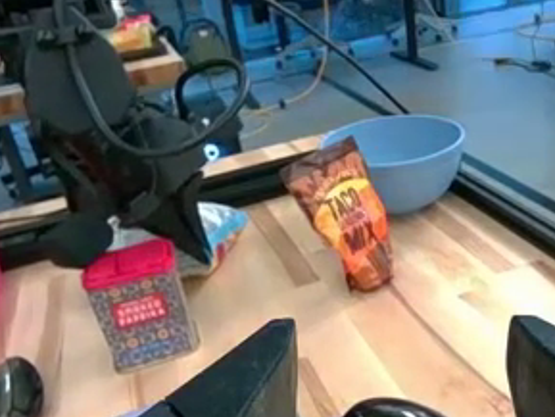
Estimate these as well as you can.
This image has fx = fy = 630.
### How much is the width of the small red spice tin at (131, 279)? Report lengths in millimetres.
63

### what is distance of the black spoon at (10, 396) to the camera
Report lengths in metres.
0.425

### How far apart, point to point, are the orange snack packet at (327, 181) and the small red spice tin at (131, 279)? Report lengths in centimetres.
16.9

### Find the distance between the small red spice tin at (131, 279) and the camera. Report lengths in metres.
0.443

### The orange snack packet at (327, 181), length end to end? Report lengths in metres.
0.122

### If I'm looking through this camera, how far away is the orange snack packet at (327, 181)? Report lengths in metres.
0.510

